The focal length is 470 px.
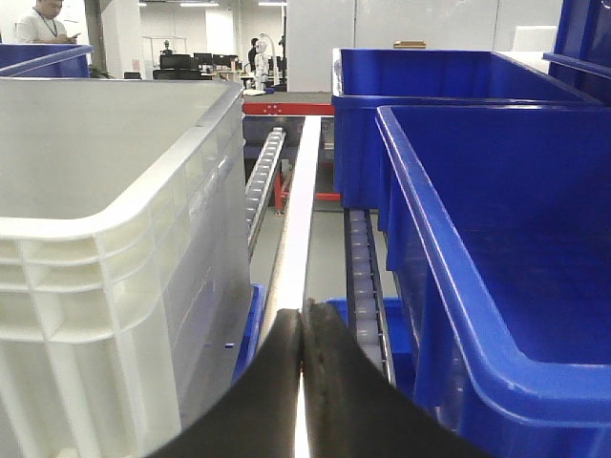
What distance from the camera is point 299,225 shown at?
55.4 centimetres

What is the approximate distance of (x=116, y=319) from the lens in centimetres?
20.3

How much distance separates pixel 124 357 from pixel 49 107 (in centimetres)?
30.1

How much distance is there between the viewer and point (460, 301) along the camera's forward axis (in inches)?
8.44

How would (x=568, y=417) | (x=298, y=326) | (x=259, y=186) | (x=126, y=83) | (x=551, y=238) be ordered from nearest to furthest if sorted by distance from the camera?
(x=298, y=326) → (x=568, y=417) → (x=126, y=83) → (x=551, y=238) → (x=259, y=186)

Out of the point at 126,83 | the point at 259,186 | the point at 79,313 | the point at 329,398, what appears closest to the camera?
the point at 329,398

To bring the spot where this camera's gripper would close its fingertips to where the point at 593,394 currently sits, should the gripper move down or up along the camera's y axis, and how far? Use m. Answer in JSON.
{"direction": "down", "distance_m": 0.033}

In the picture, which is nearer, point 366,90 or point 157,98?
point 157,98

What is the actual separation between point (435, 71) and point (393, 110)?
50.2 cm

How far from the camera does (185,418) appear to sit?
0.952 ft

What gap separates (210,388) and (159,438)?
0.372ft

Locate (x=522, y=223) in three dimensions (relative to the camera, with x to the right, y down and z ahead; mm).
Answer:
(292, 15, 644)

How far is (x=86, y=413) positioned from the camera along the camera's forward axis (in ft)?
0.721

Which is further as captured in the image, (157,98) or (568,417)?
(157,98)

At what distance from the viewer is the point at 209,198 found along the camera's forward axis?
314mm

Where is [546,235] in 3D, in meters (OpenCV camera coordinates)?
(0.328, 0.031, 0.652)

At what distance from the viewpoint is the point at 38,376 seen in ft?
0.696

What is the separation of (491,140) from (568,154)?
9.9 centimetres

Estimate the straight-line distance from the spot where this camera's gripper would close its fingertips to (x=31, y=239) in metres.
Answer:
0.113

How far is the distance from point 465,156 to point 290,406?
0.580 meters

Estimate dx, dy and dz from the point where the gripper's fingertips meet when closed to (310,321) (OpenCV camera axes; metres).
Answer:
(0.001, -0.005, -0.011)

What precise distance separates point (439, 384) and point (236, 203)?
0.217 metres

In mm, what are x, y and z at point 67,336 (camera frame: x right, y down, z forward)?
(-99, 51, 199)

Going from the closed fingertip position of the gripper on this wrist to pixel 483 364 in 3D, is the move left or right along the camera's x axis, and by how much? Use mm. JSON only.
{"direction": "right", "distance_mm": 66}

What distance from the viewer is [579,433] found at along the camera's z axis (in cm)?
18.3

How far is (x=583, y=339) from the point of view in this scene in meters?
0.450
